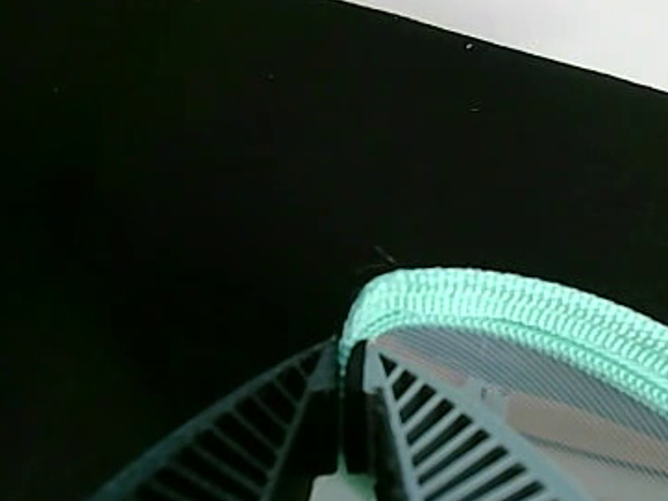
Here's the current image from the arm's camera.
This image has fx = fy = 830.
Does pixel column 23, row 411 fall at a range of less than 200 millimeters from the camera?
No
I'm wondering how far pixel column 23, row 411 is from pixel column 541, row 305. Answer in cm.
17.7 centimeters
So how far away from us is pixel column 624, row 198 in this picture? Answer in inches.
10.9 inches
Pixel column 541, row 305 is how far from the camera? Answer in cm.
14.9 centimeters
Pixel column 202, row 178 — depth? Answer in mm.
273 millimeters
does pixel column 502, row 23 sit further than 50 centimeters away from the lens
No
